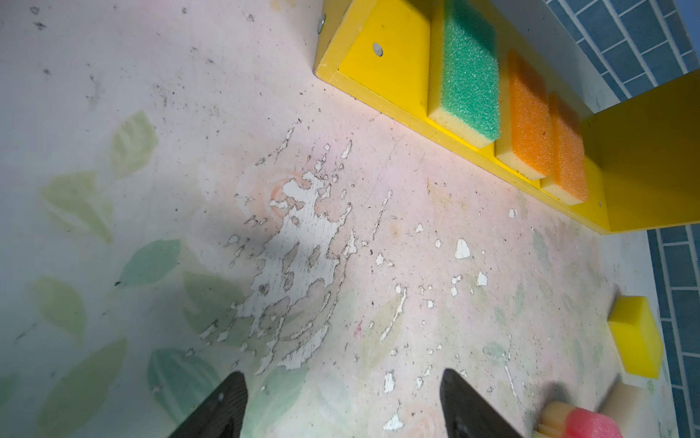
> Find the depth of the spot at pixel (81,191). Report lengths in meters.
0.11 m
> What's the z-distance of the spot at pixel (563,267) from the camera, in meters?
0.32 m
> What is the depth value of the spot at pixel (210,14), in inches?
6 in
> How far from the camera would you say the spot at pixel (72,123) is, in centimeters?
11 cm
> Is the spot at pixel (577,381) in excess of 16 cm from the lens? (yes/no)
yes
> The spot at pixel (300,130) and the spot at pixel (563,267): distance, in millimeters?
365 mm
